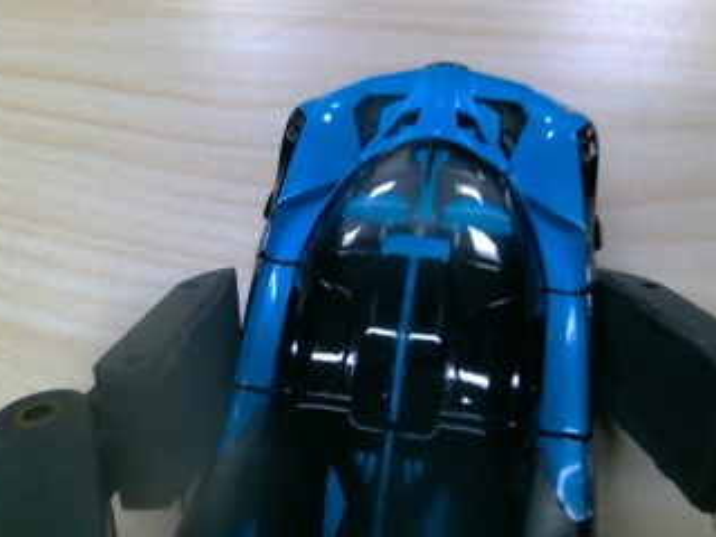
Question: What distance is the surface at [253, 245] from the camera at (millimeters)?
Answer: ~126 mm

Question: Tell me how far into the scene the surface at [435, 347] sits, measured from the camera. Report lengths in millimeters.
Answer: ~76 mm

Question: Verify: the surface at [128, 41] has smaller depth from the camera than the surface at [582, 137]. (Y/N)
Answer: N

Question: Say how far the surface at [582, 137] is from the surface at [435, 347]. Report lengths in millimeters.
Answer: ~48 mm

Question: How far away from the viewer does the surface at [415, 108] sit (millimeters)?
Answer: ~93 mm

Question: Depth of the surface at [603, 173] from the viewer (millimeters)?
Answer: ~121 mm

Question: Estimate how far from the lens the surface at [450, 27] is. Report lengths in millimeters.
Answer: ~148 mm

